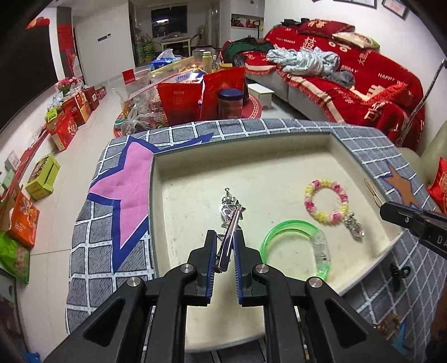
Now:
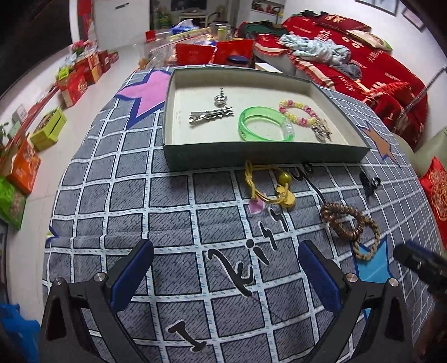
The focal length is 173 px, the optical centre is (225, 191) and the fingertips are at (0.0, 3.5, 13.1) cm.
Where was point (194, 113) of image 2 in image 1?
[198, 253]
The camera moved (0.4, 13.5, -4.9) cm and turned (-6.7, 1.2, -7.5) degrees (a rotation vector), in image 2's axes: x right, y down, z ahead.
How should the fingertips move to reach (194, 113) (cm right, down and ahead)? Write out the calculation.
Same point in image 1: (198, 253)
Lens distortion: too large to triangulate
Estimated depth ~ 21.0 cm
Right of the camera ~ -4.1 cm
Down from the camera ~ -10.3 cm
Offset = (right, down, depth) - fingertips = (-4.1, -10.3, 21.0) - (0.0, 3.5, 13.1) = (-4.1, -13.8, 7.9) cm
If I closed now, would that point be between the fingertips? no
